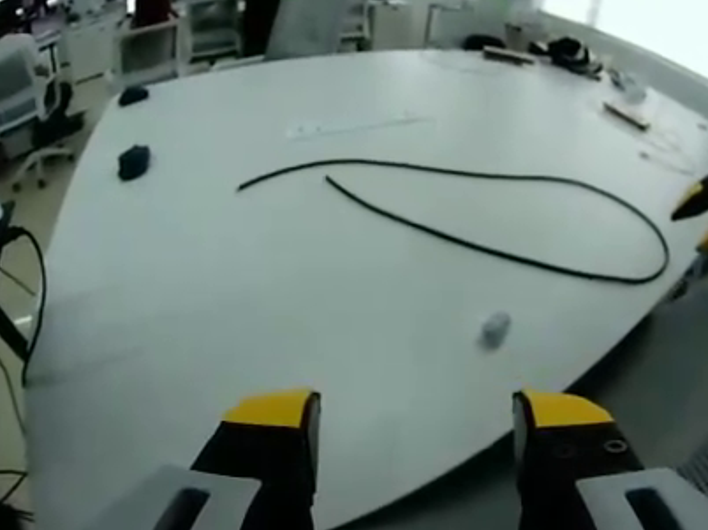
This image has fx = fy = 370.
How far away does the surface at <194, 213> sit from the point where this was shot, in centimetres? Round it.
48
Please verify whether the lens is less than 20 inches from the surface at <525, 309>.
yes
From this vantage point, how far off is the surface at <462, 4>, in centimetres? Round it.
251
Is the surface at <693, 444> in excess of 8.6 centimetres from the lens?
yes
